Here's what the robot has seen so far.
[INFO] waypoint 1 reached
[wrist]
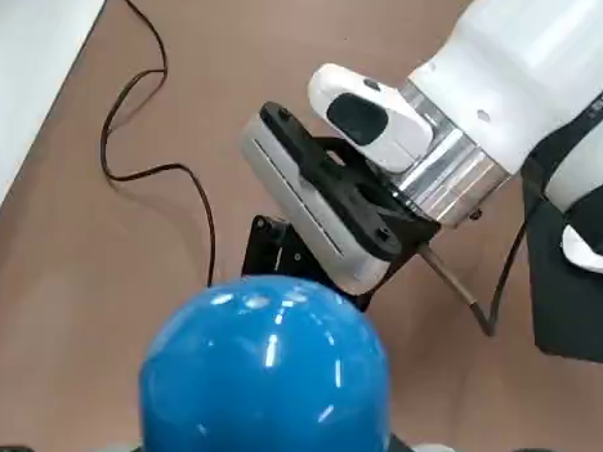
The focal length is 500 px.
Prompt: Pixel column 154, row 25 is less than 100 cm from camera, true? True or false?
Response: true

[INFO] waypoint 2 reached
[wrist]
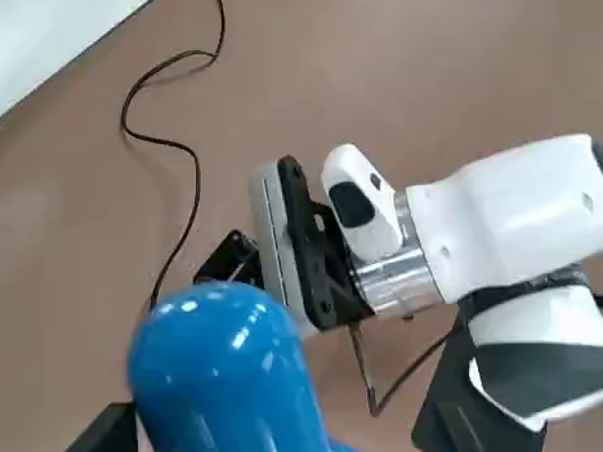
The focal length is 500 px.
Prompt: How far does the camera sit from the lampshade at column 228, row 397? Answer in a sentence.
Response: The lampshade at column 228, row 397 sits 12.2 cm from the camera.

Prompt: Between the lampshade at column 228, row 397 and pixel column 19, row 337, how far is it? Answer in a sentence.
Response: Taking depth into account, pixel column 19, row 337 and the lampshade at column 228, row 397 are 37.1 cm apart.

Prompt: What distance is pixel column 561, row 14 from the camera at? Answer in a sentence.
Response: From the viewpoint of this photo, pixel column 561, row 14 is 99.8 cm away.

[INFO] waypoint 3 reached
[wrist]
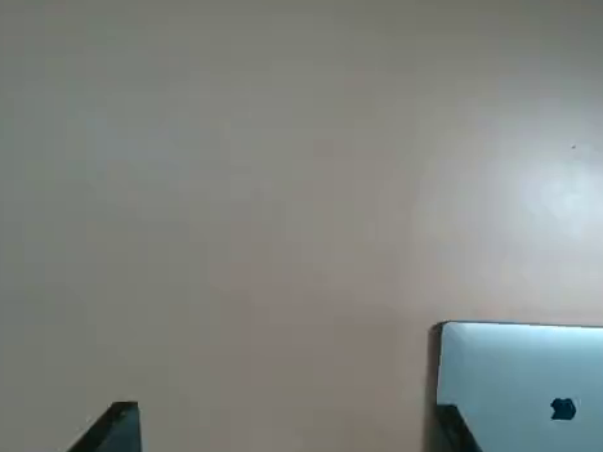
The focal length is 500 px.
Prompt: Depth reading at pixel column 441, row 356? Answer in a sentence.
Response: In camera coordinates, pixel column 441, row 356 has a depth of 57.5 cm.

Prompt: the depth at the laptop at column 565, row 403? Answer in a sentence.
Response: As far as I can tell, the laptop at column 565, row 403 is 57.1 cm from the camera.

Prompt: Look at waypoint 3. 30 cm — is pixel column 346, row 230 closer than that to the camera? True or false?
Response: false

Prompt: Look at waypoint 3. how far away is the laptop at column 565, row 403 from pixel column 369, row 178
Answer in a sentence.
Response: As the crow flies, pixel column 369, row 178 to the laptop at column 565, row 403 is 35.4 cm.

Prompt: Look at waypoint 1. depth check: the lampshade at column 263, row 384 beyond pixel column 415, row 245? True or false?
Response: false

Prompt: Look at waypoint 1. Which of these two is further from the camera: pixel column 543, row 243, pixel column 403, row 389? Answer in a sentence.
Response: Of pixel column 543, row 243 and pixel column 403, row 389, the one sitting further away is pixel column 543, row 243.

